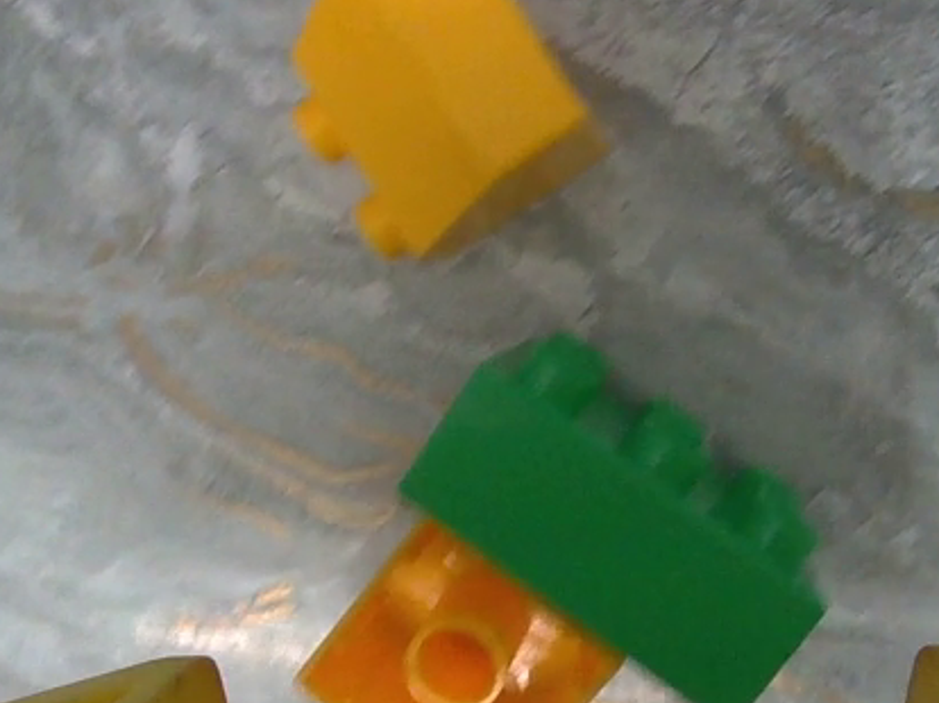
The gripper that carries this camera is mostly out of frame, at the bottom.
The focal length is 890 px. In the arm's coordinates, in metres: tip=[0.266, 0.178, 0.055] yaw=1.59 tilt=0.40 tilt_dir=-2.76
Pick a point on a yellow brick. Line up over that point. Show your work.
Yellow brick: pixel (436, 82)
Where the gripper would land: (581, 657)
Error right in the image: about -0.015 m
Error up in the image: about 0.066 m
Image right, in the arm's axes = (cos(yaw), sin(yaw)) = (cos(1.59), sin(1.59)) = (-0.019, 1.000)
Image up, in the arm's axes = (-sin(yaw), cos(yaw)) = (-1.000, -0.019)
Move = error right * image right + error up * image up = -0.015 * (-0.019, 1.000) + 0.066 * (-1.000, -0.019) = (-0.066, -0.016) m
Target = tip + move = (0.266, 0.178) + (-0.066, -0.016) = (0.200, 0.162) m
Length of the move = sqrt((-0.066)^2 + (-0.016)^2) = 0.068 m
Already lined up (within 0.02 m)? 0.068 >= 0.02, so no
